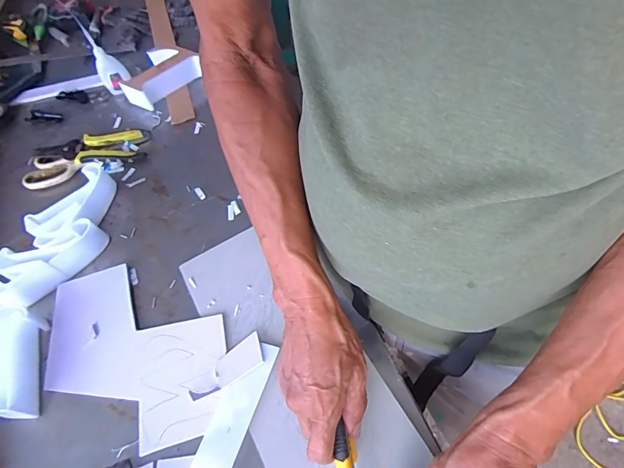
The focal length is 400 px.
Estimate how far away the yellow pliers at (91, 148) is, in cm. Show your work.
Edges: (32, 156), (145, 153)
Real size across the view ≈ 17.9 cm
Size in the image = √((145 - 32)² + (156 - 153)²) = 113 px
Distance = focal length · real size / size in the image = 400 · 17.9 / 113 = 63.4 cm
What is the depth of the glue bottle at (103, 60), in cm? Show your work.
Edges: (69, 12), (127, 79)
Real size across the view ≈ 15.1 cm
Size in the image = √((127 - 69)² + (79 - 12)²) = 89 px
Distance = focal length · real size / size in the image = 400 · 15.1 / 89 = 67.9 cm
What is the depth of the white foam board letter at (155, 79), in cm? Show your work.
Edges: (129, 101), (197, 54)
Real size across the view ≈ 14.5 cm
Size in the image = √((197 - 129)² + (101 - 54)²) = 83 px
Distance = focal length · real size / size in the image = 400 · 14.5 / 83 = 69.9 cm
